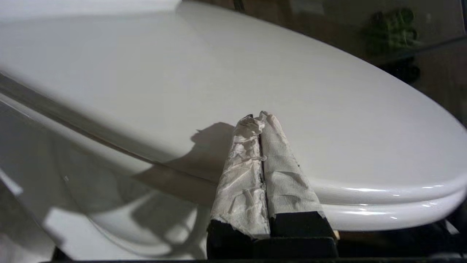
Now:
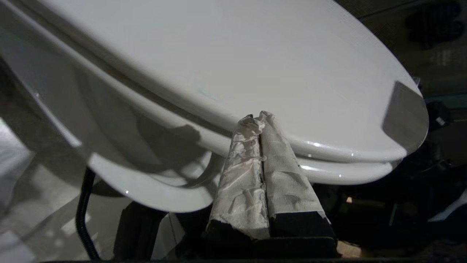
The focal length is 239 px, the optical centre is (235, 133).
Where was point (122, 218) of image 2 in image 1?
out of view
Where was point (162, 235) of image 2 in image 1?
out of view
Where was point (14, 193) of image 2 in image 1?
out of view
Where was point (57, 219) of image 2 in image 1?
out of view
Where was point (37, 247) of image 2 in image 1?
out of view
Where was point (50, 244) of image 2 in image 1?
out of view
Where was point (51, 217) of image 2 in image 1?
out of view
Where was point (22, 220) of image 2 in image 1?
out of view
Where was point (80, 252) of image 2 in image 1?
out of view
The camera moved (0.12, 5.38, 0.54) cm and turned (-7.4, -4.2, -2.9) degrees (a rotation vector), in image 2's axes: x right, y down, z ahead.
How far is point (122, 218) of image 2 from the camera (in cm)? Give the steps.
Match in image 1: out of view, so can't triangulate
Estimated depth ~ 75.7 cm
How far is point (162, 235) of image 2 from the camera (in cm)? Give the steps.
Match in image 1: out of view, so can't triangulate
Estimated depth ~ 62.6 cm
